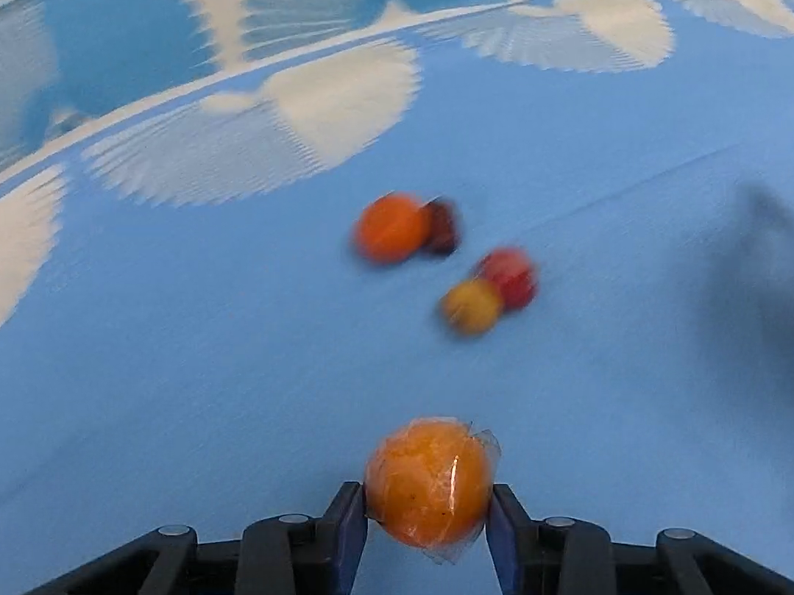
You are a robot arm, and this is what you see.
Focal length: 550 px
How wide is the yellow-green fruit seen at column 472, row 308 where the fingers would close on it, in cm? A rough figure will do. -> About 3cm
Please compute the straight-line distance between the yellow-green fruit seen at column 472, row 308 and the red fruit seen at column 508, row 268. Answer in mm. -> About 28mm
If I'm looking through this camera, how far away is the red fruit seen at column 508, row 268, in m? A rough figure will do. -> About 0.26m
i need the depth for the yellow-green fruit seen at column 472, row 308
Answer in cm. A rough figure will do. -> About 25cm
